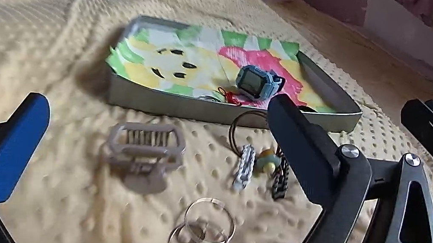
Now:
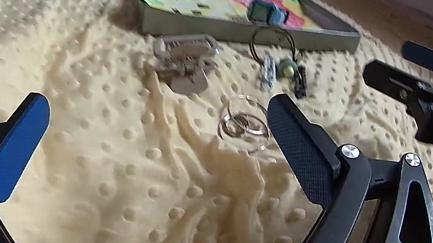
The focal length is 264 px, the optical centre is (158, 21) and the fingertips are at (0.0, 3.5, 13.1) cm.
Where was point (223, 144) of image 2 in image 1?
out of view
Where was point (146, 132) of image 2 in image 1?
[82, 239]
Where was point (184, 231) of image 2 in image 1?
out of view
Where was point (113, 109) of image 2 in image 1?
[50, 208]
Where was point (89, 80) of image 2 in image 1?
[30, 169]
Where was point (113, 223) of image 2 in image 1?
out of view
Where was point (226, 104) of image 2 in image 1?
[185, 209]
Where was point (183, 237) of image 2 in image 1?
out of view
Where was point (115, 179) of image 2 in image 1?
out of view
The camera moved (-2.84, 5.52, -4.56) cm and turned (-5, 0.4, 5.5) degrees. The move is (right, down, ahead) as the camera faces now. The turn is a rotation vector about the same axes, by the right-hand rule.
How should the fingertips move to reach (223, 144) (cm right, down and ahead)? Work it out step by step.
In image 1: out of view, so can't triangulate
Estimated depth ≈ 18.6 cm
Right of the camera ≈ 5.0 cm
Down from the camera ≈ 9.6 cm
From the fingertips = (right, down, depth) − fingertips = (5.0, 9.6, 18.6) − (0.0, 3.5, 13.1) = (5.0, 6.1, 5.5) cm
Between the fingers? no
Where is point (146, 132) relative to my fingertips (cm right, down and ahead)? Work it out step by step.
In image 1: (82, 239)
Lens distortion: too large to triangulate
Estimated depth ≈ 17.9 cm
Right of the camera ≈ -0.9 cm
Down from the camera ≈ 8.1 cm
From the fingertips = (right, down, depth) − fingertips = (-0.9, 8.1, 17.9) − (0.0, 3.5, 13.1) = (-0.9, 4.6, 4.8) cm
Between the fingers? no
